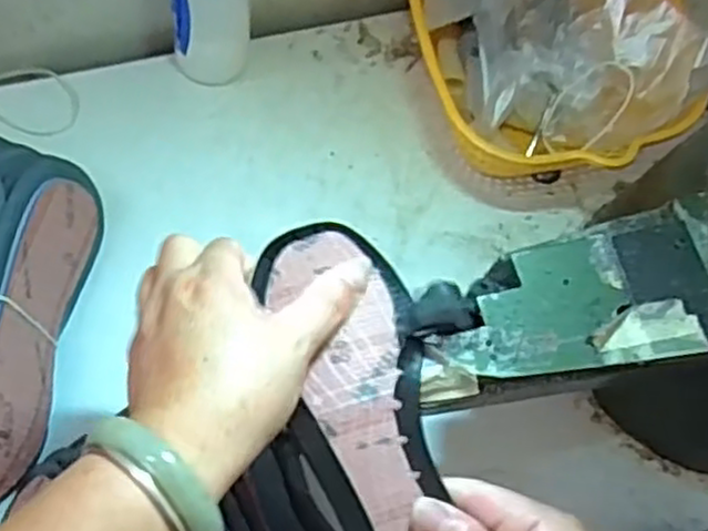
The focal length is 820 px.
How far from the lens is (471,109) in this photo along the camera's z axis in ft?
2.034

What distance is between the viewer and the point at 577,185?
25.48 inches

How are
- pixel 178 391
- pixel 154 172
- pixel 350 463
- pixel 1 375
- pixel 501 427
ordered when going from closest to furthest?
pixel 178 391, pixel 350 463, pixel 1 375, pixel 501 427, pixel 154 172

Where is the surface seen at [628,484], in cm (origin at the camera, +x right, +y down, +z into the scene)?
(19.0, 15.2, 56.0)

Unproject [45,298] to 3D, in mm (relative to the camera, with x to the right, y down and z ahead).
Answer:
(-197, 22, 517)

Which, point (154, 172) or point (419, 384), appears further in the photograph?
point (154, 172)

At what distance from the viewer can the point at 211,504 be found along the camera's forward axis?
1.002ft

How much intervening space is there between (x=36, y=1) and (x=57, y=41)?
46mm

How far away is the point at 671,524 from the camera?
557mm

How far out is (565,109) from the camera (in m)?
0.625

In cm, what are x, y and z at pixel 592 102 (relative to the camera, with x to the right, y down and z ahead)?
(17.7, -12.1, 62.2)

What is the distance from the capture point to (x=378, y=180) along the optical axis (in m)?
0.626

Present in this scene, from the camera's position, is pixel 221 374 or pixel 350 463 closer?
pixel 221 374

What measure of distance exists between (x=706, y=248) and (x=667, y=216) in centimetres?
2.7

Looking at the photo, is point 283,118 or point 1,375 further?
point 283,118

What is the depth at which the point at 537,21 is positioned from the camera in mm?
629

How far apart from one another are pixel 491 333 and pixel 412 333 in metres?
0.043

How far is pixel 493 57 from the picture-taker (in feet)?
2.009

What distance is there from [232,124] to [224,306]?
1.053ft

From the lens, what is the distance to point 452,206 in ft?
2.049

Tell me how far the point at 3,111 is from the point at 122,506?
1.366ft

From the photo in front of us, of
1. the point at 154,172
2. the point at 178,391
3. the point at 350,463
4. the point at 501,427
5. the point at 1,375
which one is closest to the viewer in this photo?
the point at 178,391

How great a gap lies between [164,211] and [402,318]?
271 mm
